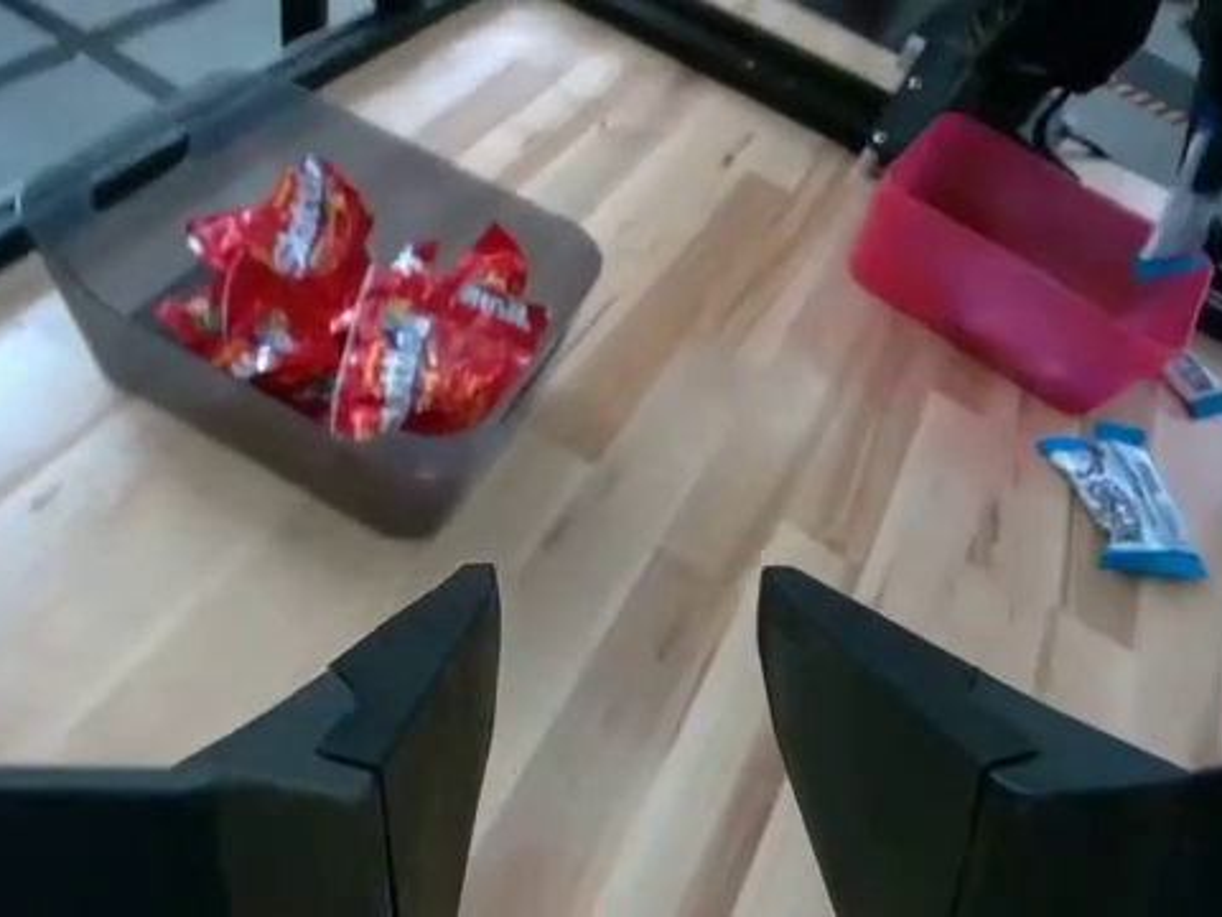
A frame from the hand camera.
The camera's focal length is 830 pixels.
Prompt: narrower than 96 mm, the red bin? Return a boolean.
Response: False

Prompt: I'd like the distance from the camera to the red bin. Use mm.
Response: 449 mm.

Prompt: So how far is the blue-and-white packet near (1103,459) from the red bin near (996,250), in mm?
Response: 127 mm.

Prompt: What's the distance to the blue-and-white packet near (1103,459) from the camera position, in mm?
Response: 444 mm.

